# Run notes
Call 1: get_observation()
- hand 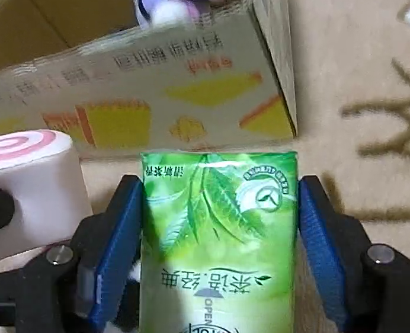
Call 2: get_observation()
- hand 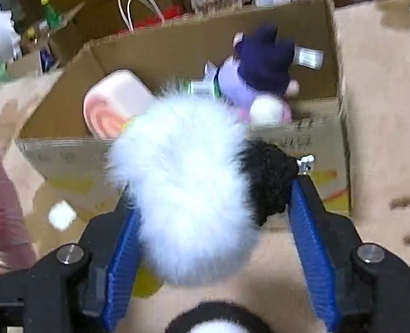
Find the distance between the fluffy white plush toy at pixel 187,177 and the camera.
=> Roughly 99 mm.
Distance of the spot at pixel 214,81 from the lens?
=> Roughly 310 mm.
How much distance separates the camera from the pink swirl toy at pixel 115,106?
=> Roughly 320 mm.
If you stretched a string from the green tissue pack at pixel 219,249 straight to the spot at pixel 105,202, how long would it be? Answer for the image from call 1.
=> Roughly 171 mm.
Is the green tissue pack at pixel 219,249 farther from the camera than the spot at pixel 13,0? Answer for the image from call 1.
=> No.
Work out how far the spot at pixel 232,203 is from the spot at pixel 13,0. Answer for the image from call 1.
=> Roughly 306 mm.
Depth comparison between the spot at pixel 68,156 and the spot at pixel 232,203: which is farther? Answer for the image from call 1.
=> The spot at pixel 68,156.
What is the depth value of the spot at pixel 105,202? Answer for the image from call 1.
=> Roughly 264 mm.
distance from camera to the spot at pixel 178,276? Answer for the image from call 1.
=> Roughly 114 mm.
